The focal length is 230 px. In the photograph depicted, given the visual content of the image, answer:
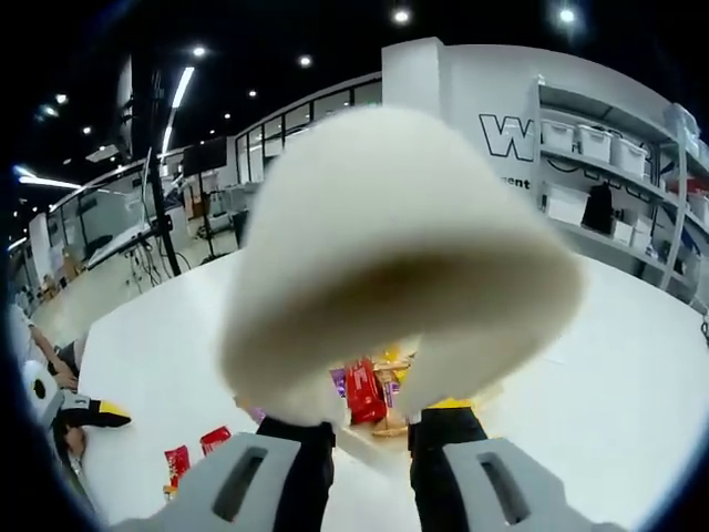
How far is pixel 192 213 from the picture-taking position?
3622 mm

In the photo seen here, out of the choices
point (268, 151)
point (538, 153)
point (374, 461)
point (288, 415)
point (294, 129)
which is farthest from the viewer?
point (268, 151)

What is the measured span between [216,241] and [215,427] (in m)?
3.624

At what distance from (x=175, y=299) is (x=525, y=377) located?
2.001 feet

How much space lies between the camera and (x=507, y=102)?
1521 mm

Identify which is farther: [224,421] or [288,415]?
[224,421]

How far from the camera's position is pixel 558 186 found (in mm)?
1342

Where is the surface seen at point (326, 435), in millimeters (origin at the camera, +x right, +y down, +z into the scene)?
(-14, 57, 69)

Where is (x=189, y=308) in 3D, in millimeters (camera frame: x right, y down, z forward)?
(-328, 60, 341)

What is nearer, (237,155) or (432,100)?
(432,100)

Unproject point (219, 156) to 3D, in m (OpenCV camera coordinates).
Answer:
(-1.558, -1.271, 1.887)

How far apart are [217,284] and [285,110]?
4929mm

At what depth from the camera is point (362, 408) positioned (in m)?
0.168

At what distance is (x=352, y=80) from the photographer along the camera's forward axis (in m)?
2.704

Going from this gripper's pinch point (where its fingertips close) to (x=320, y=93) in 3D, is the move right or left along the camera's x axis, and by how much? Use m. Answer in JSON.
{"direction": "left", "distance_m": 0.820}

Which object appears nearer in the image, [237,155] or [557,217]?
[557,217]

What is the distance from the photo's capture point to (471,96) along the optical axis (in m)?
1.717

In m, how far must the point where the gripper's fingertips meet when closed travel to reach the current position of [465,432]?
0.072

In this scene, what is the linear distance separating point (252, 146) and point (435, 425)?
6.311 meters

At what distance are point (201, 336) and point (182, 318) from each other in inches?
3.28

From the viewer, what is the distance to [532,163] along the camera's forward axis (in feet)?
5.406

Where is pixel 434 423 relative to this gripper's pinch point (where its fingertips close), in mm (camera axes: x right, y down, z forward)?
(13, -4, -60)

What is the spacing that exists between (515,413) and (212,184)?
4.850 m

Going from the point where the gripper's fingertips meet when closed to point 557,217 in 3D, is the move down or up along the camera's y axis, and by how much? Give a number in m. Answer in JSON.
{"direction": "up", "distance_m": 0.515}

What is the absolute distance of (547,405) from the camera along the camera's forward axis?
0.554ft

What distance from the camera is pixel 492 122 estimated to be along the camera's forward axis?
172.6cm

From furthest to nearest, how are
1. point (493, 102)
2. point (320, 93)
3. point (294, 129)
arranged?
point (294, 129), point (320, 93), point (493, 102)
